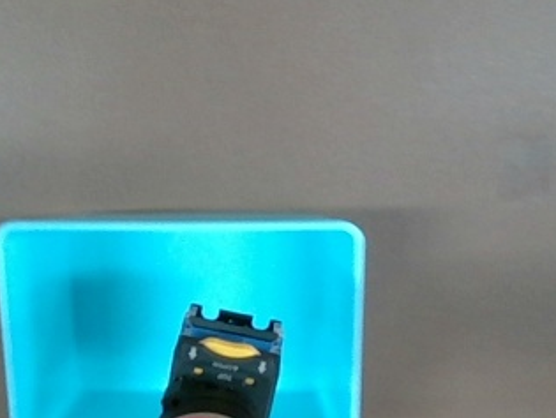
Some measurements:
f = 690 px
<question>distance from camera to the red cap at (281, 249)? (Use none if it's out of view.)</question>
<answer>none</answer>
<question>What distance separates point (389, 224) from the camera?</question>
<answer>333 mm</answer>
